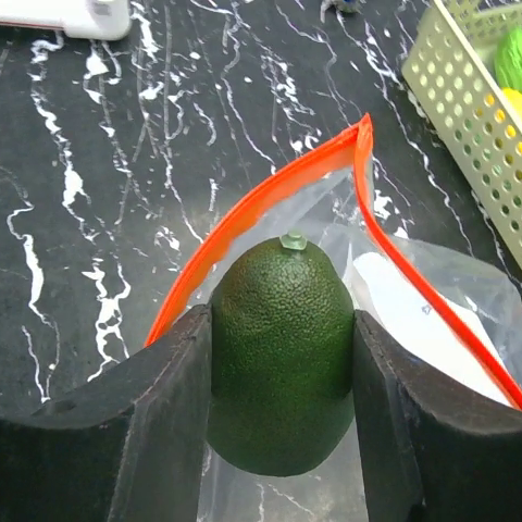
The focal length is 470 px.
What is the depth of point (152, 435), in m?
0.077
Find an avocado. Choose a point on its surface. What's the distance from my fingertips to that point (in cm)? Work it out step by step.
Where the fingertips would meet: at (283, 321), depth ≈ 14.9 cm
Avocado: at (281, 305), depth ≈ 13.1 cm
Forward = object depth − fingertip depth = 13.1 − 14.9 = -1.8 cm
Right of the fingertips ≈ 0.0 cm
Down from the fingertips ≈ -0.7 cm
Straight-line distance = √(forward² + right² + down²) = √((-1.8)² + 0.0² + (-0.7)²) = 1.9 cm
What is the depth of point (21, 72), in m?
0.358
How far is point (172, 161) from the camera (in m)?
0.358
